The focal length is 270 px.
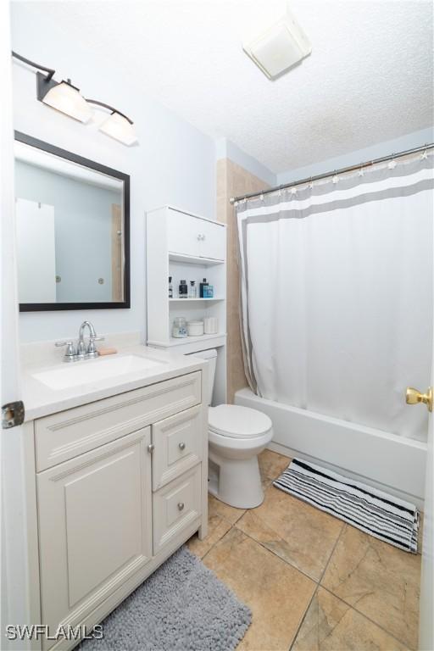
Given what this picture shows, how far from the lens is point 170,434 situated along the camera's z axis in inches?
44.7

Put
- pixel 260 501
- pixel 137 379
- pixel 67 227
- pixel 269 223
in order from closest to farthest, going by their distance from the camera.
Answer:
pixel 137 379 < pixel 67 227 < pixel 260 501 < pixel 269 223

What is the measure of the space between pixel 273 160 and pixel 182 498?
266cm

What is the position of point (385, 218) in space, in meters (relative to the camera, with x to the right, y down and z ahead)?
(1.01, -0.64, 1.64)

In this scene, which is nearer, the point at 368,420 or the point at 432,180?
the point at 432,180

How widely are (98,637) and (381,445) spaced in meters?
1.60

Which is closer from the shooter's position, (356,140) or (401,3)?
(401,3)

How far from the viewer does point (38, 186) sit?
1248mm

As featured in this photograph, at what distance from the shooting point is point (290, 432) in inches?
79.5

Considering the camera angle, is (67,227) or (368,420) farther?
(368,420)

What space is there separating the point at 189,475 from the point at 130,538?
1.05 feet

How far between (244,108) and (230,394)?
6.68ft

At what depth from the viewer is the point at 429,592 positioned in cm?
60

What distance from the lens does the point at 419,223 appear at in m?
1.54

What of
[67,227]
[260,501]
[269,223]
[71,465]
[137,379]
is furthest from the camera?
[269,223]

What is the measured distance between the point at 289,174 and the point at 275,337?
5.63 feet

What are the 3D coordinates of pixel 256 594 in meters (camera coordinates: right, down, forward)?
(0.16, 1.08, 1.10)

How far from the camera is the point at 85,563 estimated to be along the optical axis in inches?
34.5

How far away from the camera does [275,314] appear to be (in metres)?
2.12

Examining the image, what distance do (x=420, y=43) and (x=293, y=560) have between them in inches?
99.3

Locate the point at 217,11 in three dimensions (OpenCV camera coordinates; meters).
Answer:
(0.00, -1.37, 1.19)

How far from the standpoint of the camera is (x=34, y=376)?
3.57 ft

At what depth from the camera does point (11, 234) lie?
0.55m
